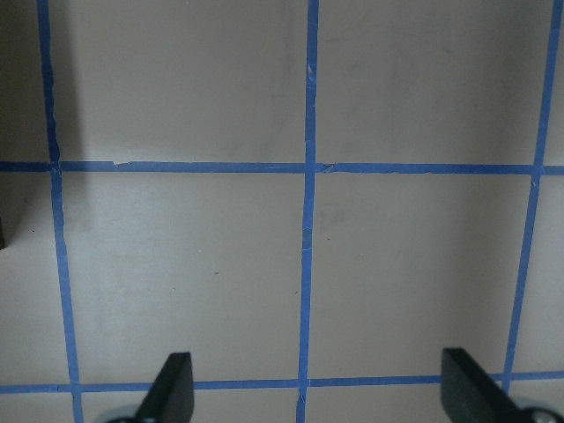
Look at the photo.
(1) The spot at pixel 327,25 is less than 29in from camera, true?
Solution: Yes.
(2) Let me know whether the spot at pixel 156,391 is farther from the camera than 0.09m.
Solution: Yes.
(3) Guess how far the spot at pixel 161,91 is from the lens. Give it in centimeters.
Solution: 39.1
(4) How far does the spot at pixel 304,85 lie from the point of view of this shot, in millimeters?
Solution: 399
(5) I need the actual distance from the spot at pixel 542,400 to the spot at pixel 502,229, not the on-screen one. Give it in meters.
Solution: 0.224
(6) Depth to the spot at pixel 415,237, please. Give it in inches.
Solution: 17.2
